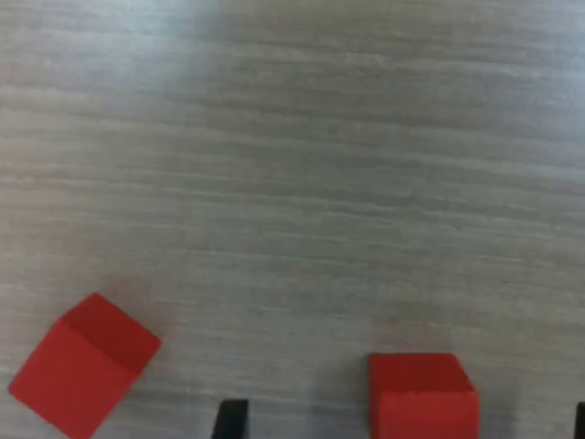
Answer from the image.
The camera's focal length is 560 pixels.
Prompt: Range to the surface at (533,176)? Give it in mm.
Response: 161 mm

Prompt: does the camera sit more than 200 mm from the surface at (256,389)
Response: No

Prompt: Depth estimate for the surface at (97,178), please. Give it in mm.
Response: 166 mm

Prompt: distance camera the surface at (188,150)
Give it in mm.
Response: 163 mm

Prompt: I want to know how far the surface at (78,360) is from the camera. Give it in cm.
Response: 15 cm

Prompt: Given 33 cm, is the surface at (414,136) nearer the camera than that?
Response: Yes

